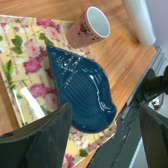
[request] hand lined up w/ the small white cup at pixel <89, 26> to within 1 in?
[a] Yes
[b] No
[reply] b
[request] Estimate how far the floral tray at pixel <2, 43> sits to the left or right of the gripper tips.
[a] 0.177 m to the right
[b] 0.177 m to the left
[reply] b
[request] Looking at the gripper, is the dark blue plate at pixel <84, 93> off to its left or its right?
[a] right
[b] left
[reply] b
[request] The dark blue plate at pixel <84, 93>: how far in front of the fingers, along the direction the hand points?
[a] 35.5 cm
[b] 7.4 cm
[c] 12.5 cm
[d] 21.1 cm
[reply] c
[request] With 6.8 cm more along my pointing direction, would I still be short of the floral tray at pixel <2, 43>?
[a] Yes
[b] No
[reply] a
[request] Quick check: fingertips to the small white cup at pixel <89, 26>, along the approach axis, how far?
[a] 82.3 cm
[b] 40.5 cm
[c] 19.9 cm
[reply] c
